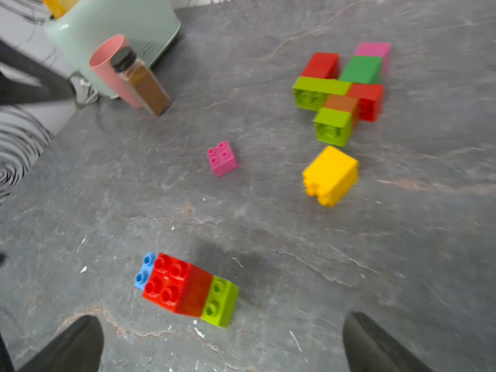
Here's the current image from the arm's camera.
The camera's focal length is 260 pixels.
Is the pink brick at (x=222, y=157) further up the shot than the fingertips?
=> Yes
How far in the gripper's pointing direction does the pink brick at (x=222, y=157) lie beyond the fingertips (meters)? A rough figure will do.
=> 0.24 meters
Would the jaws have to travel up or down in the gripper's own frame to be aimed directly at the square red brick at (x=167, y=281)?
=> Down
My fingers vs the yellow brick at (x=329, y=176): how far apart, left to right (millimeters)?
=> 99 millimeters to the right
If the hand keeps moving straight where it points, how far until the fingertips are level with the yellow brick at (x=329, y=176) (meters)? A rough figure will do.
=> 0.15 meters
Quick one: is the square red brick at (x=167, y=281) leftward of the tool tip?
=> Yes
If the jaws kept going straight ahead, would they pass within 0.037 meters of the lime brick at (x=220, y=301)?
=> No
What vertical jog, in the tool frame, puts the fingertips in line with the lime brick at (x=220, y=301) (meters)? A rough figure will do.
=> 0.08 meters down
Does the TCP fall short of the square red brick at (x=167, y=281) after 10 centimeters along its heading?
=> No
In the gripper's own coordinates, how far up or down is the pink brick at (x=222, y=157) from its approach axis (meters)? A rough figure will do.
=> 0.03 meters down
